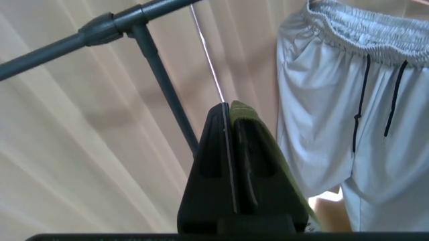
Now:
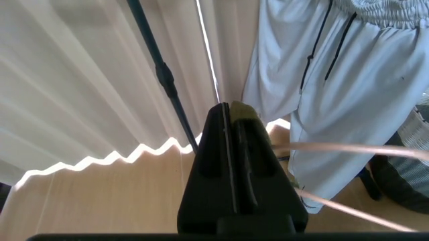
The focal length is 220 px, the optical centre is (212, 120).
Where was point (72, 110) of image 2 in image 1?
[93, 218]
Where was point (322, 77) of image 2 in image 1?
[379, 135]
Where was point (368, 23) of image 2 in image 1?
[425, 68]
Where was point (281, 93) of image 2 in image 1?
[323, 162]
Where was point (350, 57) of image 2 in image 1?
[414, 107]
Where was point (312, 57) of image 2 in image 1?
[359, 115]
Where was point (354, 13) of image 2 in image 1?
[405, 61]
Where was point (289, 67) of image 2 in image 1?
[329, 131]
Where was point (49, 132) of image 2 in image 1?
out of view
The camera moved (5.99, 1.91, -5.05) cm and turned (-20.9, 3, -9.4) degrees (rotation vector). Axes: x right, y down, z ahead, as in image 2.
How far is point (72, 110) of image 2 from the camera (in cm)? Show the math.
Same point in image 1: (93, 218)
Lens distortion: small
Without the rotation = (93, 218) rotated by (20.9, -3, 9.4) degrees = (80, 114)
Shift in x = 80 − 72 = 8 px, too small to triangulate
Depth by eye ≈ 86.9 cm
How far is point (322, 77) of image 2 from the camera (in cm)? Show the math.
Same point in image 1: (379, 135)
Lens distortion: small
Without the rotation = (379, 135) rotated by (20.9, -3, 9.4) degrees = (367, 81)
Shift in x = 367 − 322 = 45 px
Pixels from centre = 367 − 212 = 155 px
Depth = (focal length × move right − pixels from centre × move ahead) ÷ shift = (220 × 5.99 − 155 × (-5.05)) ÷ 45 = (1317.8 − (-782.75)) ÷ 45 = 2100.55 ÷ 45 = 46.7 cm
